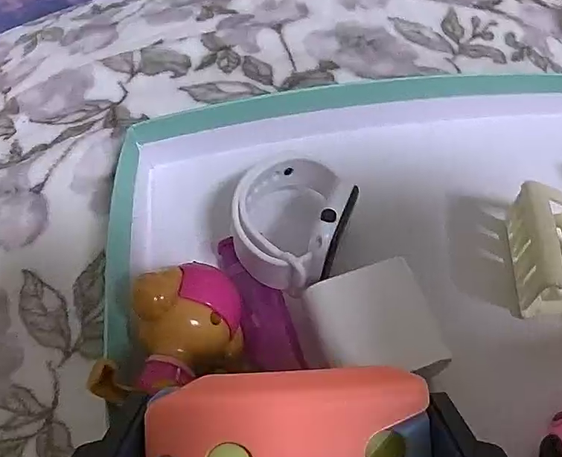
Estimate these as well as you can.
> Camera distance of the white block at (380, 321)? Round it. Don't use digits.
fifteen centimetres
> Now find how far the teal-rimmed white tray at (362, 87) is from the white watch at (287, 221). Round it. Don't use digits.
eight centimetres
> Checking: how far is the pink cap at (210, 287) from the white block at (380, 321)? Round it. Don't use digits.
six centimetres
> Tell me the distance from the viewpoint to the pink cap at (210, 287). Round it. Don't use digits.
sixteen centimetres
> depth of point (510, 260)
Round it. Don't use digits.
nineteen centimetres
